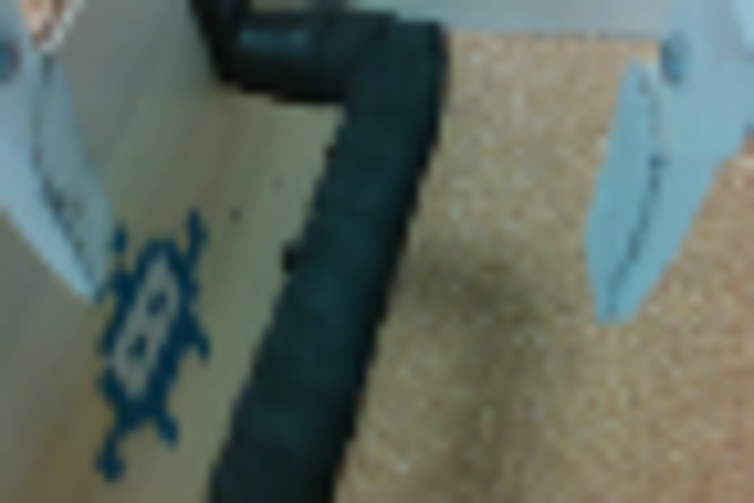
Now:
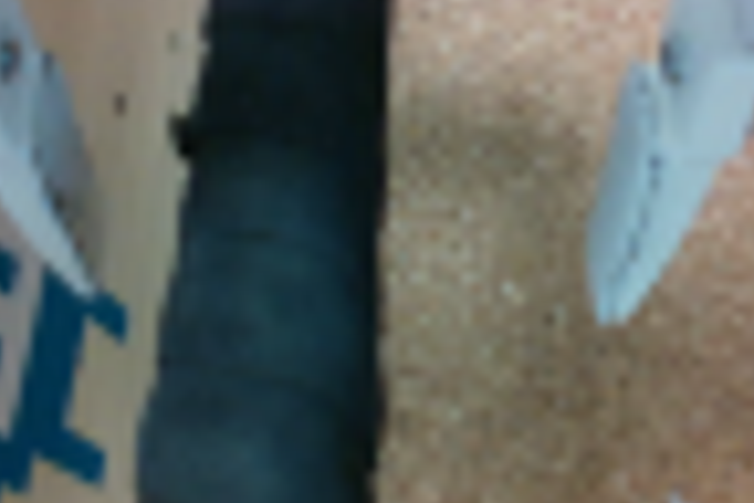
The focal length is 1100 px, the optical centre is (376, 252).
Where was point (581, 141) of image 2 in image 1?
[534, 300]
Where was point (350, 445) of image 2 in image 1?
[341, 434]
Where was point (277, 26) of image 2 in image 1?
[352, 214]
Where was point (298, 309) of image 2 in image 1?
[331, 361]
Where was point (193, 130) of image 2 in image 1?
[296, 257]
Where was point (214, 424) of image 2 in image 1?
[279, 406]
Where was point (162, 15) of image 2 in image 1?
[274, 160]
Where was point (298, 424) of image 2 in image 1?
[319, 416]
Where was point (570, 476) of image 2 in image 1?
out of view
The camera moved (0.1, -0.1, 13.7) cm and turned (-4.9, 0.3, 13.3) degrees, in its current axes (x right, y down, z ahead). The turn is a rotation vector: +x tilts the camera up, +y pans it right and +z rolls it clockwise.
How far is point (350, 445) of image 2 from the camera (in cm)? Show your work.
In image 1: (341, 434)
Lens distortion: small
With the camera's turn undone = (341, 434) rotated by (4.9, -0.3, -13.3) degrees = (367, 343)
Parallax in y = 343 - 445 = -102 px
Pixels from centre = 343 - 252 = 91 px
Depth = (focal length * move down - pixels from centre * move ahead) / parallax = (1100 * (-0.1) - 91 * 13.7) / (-102) = (-110 - 1246.7) / (-102) = -1356.7 / (-102) = 13.3 cm
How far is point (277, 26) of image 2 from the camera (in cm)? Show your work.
In image 1: (352, 214)
Lens distortion: small
With the camera's turn undone = (352, 214) rotated by (4.9, -0.3, -13.3) degrees = (327, 127)
Parallax in y = 127 - 26 = 101 px
Pixels from centre = 127 - 252 = -125 px
Depth = (focal length * move down - pixels from centre * move ahead) / parallax = (1100 * (-0.1) - (-125) * 13.7) / 101 = (-110 - (-1712.5)) / 101 = 1602.5 / 101 = 15.9 cm
